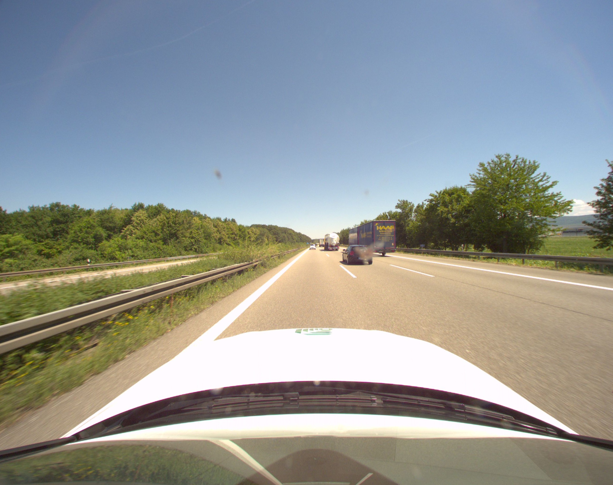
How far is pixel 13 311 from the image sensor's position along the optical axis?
269 centimetres

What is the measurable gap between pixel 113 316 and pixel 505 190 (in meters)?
29.3

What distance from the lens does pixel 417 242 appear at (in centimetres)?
3698

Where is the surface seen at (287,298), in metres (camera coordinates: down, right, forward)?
(1.59, -0.66, 6.46)

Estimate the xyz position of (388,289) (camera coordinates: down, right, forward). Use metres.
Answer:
(1.56, 2.57, 7.56)

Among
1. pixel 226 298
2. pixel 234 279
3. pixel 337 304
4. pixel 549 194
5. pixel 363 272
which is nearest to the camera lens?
pixel 337 304

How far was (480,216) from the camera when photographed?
966 inches

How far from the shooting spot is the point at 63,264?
23267mm

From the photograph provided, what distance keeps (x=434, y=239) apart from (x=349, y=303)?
3195 centimetres

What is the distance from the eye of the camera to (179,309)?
5.15m

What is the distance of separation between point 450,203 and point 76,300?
34.5 metres

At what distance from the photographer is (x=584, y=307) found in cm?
517

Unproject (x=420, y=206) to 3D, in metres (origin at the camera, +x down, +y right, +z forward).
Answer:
(-6.56, 21.05, 43.92)

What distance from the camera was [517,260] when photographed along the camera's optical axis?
1777 cm

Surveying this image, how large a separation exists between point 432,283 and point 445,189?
29.5 m

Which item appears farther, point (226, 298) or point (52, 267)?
point (52, 267)

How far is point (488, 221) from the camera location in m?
23.0

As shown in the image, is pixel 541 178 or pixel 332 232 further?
pixel 332 232

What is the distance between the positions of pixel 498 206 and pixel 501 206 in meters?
0.65

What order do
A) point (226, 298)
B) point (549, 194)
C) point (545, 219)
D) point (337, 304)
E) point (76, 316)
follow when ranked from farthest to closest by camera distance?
point (549, 194)
point (545, 219)
point (226, 298)
point (337, 304)
point (76, 316)

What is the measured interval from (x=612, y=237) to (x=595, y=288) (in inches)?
455

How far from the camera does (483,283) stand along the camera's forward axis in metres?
8.29

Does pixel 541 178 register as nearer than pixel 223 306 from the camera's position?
No
